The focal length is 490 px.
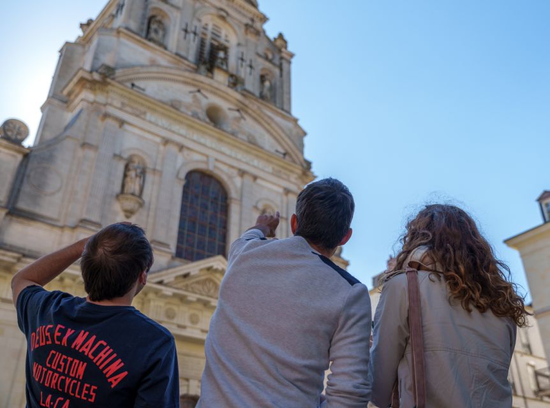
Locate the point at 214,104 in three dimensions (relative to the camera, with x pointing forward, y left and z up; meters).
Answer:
(18.30, 2.25, 3.69)

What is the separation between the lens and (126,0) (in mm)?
18312

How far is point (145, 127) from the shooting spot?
51.3 ft

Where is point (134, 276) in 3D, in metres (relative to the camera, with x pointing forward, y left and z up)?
(2.33, 0.66, -0.34)

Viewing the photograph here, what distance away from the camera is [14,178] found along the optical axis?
41.6 ft

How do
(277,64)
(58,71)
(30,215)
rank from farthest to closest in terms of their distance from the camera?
(277,64) → (58,71) → (30,215)

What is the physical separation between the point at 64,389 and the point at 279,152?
17.4 meters

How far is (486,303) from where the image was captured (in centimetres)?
224

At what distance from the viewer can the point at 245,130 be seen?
18812 millimetres

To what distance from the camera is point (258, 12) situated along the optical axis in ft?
76.7

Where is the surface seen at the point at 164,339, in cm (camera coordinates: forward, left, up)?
(222, 50, -61)

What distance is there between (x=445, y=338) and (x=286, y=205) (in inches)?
627

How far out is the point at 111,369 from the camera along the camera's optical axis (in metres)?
2.11

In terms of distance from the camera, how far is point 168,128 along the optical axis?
1623 centimetres

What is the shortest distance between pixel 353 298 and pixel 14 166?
1286 centimetres

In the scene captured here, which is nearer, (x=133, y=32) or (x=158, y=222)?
(x=158, y=222)

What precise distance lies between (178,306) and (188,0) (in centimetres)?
1320

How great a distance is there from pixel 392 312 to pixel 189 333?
36.7ft

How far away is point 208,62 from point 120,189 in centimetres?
783

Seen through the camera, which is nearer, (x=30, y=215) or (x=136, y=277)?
(x=136, y=277)

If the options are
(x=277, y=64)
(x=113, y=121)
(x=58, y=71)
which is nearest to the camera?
(x=113, y=121)

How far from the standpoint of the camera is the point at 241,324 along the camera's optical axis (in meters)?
2.15
